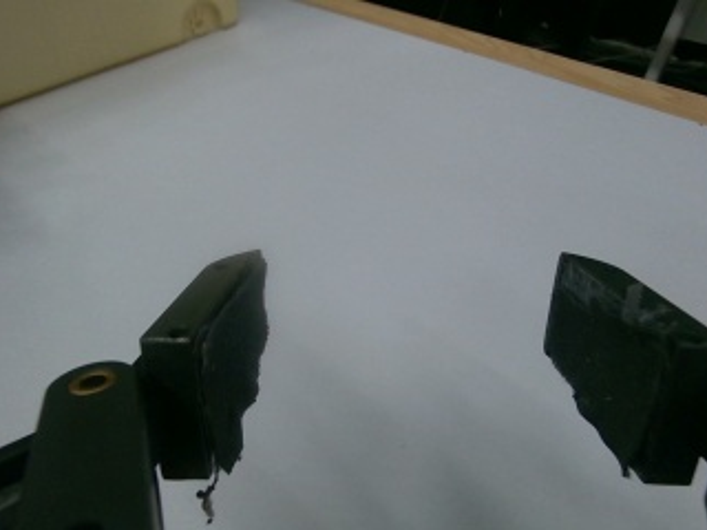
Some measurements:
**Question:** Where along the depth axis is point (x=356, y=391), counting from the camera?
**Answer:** 7.9 inches

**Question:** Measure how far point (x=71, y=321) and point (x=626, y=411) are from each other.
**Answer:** 9.2 inches

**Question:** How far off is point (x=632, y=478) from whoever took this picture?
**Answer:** 6.8 inches

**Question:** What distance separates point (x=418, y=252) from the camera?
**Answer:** 10.1 inches

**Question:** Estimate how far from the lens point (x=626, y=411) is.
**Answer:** 3.0 inches

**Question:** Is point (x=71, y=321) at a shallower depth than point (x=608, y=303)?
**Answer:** no

